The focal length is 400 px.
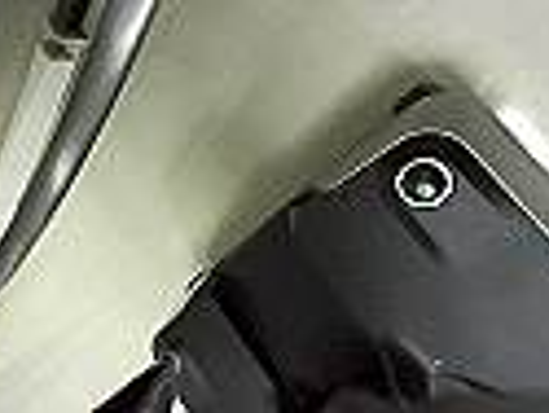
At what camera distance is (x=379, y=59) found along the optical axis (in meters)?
0.677

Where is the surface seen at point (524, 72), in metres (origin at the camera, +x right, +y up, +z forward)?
(0.365, 0.197, 0.615)

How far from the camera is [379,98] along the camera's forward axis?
697 mm

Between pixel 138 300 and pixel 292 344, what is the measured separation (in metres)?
0.672

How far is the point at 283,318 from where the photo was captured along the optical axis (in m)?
0.614

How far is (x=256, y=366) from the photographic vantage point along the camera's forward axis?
2.080ft

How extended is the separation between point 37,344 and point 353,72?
1.511 metres

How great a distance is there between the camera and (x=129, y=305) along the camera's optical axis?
1.155m

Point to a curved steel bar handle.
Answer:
(37, 186)

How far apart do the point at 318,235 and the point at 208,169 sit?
43.3cm

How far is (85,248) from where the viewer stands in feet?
3.766

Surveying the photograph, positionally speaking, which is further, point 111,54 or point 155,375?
point 111,54

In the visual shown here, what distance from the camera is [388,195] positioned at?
0.452 meters

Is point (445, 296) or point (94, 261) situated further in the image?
point (94, 261)

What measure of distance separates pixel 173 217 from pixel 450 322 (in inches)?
26.56

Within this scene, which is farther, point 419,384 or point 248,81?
point 248,81

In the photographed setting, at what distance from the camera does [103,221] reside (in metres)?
1.078

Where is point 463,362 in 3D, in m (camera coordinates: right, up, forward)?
(0.217, -0.181, 0.479)
